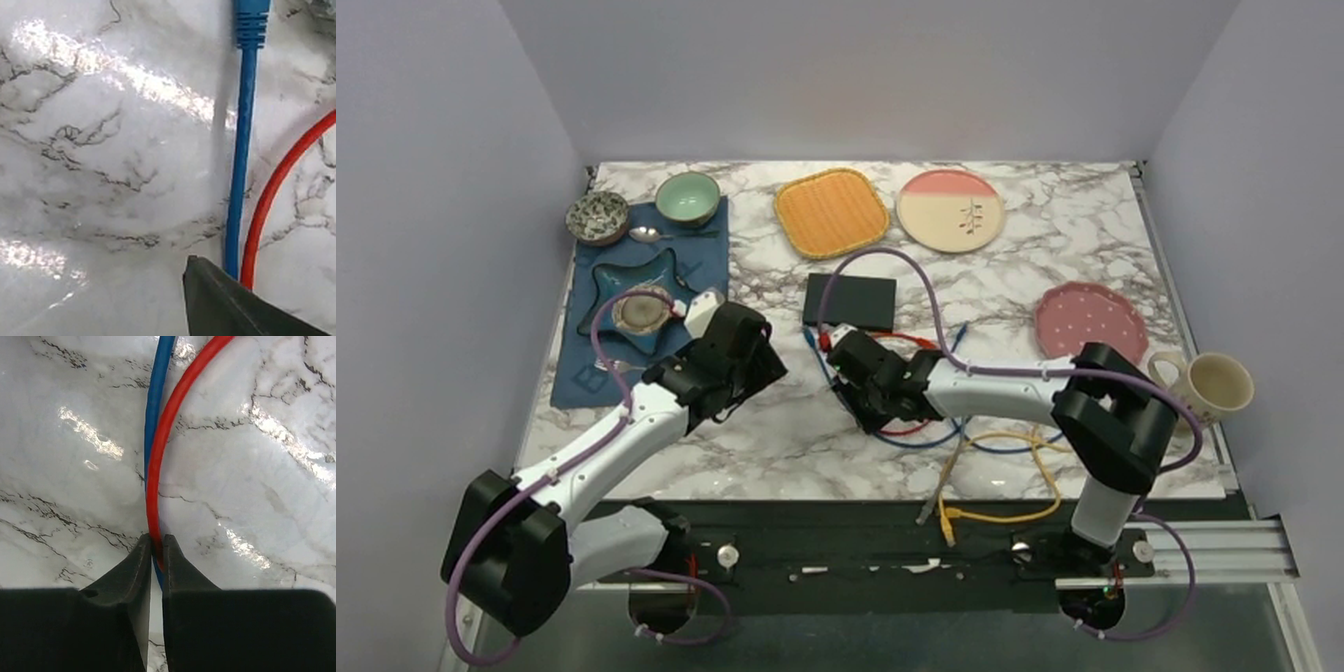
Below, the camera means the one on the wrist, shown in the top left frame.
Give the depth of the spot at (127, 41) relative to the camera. About 21.9 centimetres.
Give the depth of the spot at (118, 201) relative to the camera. About 23.2 centimetres.
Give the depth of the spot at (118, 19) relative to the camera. About 21.5 centimetres.
